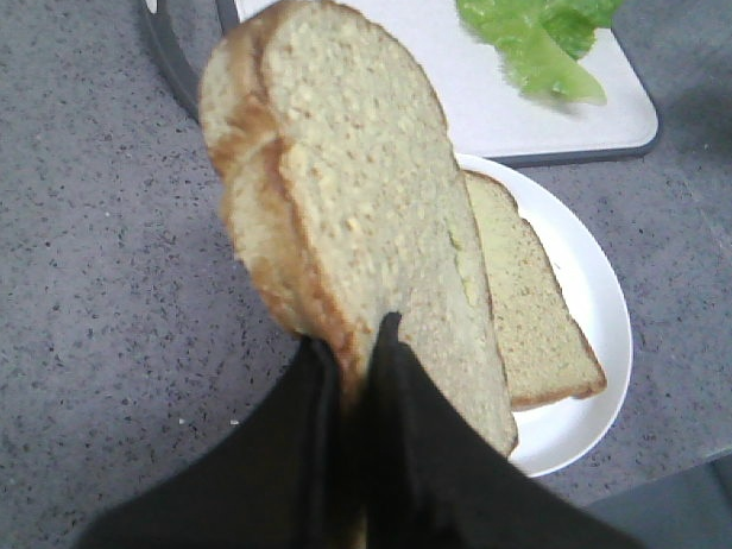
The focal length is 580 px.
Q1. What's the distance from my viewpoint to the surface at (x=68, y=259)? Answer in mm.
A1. 282 millimetres.

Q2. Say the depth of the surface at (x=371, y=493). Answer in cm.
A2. 10.6 centimetres.

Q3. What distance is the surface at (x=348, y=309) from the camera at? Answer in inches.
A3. 4.4 inches.

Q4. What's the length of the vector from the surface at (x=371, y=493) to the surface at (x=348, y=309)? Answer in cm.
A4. 3.3 centimetres.

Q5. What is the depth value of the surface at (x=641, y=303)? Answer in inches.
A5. 14.5 inches.

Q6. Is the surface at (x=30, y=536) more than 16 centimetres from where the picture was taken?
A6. Yes.

